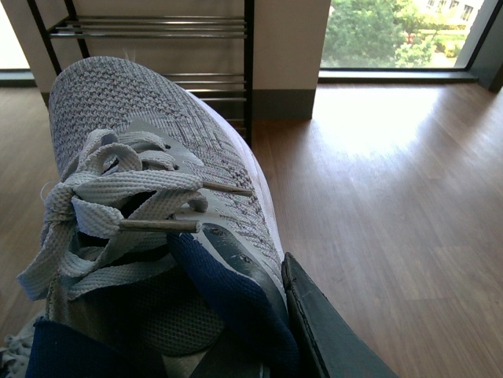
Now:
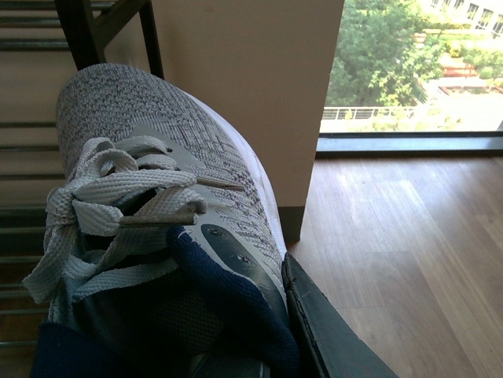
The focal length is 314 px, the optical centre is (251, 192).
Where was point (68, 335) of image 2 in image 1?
on the gripper
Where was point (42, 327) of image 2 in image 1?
on the gripper
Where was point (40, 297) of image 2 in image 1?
on the gripper
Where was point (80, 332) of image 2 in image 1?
on the gripper
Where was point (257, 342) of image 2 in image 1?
on the gripper
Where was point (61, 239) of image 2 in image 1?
on the gripper
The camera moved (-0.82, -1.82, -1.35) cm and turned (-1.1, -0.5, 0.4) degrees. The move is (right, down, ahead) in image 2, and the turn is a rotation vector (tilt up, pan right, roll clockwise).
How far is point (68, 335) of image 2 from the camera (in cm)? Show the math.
In image 1: it moves with the camera, so can't triangulate
Estimated depth ≈ 7.8 cm
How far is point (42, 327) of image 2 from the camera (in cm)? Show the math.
In image 1: it moves with the camera, so can't triangulate
Estimated depth ≈ 8.0 cm
